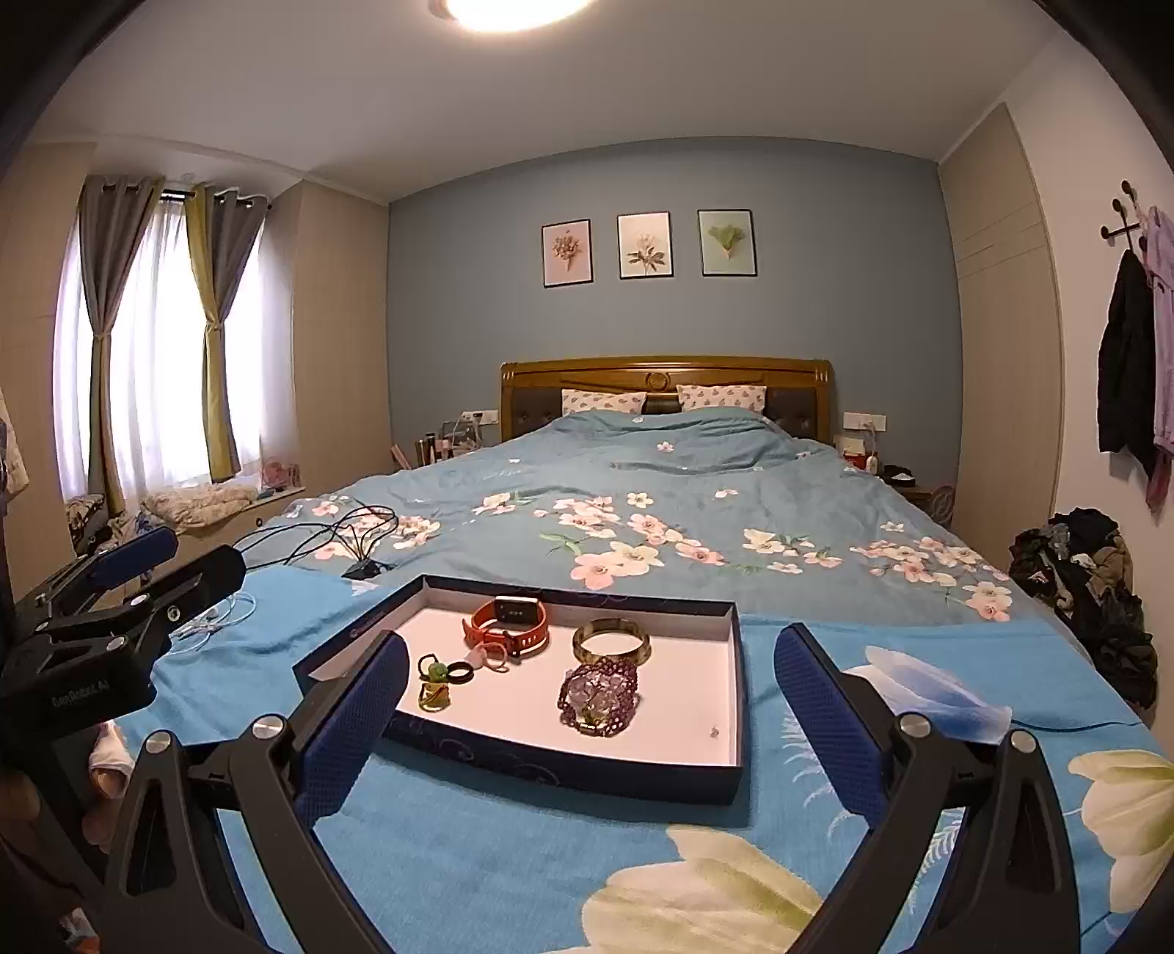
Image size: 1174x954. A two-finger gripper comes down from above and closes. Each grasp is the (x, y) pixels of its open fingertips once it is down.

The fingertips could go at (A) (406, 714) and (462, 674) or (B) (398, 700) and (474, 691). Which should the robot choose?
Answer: B

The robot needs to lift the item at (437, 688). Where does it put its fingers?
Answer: [[410, 689], [459, 702]]

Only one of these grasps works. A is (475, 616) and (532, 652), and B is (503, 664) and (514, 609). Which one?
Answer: A

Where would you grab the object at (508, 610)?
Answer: [[454, 636], [557, 628]]

